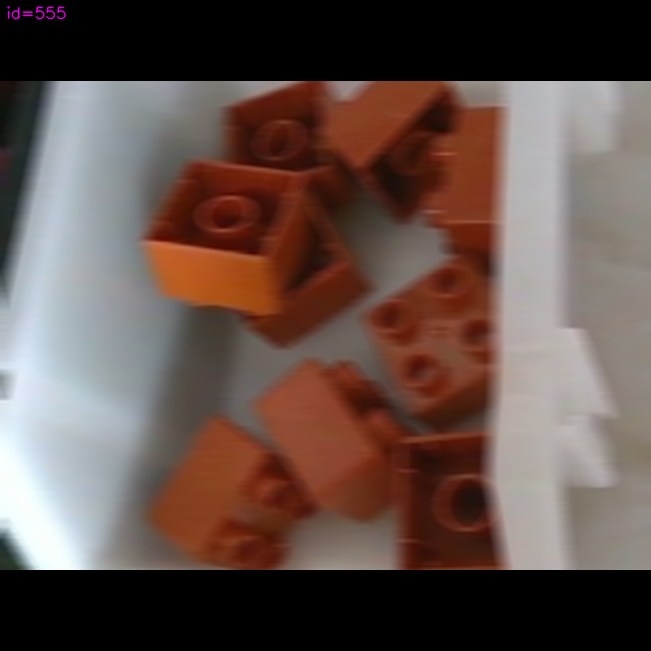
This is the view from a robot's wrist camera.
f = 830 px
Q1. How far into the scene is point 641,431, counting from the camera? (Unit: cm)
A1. Approx. 19.4 centimetres

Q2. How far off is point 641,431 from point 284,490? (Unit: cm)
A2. Approx. 8.8 centimetres

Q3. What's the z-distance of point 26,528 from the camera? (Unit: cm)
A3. Approx. 18.0 centimetres

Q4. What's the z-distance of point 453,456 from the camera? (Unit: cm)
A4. Approx. 18.9 centimetres

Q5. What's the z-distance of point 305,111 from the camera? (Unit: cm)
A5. Approx. 24.3 centimetres

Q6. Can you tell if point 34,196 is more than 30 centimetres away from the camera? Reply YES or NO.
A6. NO

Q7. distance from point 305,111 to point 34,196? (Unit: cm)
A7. Approx. 8.3 centimetres

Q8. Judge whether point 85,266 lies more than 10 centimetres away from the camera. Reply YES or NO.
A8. YES

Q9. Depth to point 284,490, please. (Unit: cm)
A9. Approx. 20.3 centimetres

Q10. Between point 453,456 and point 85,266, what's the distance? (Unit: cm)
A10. Approx. 9.5 centimetres

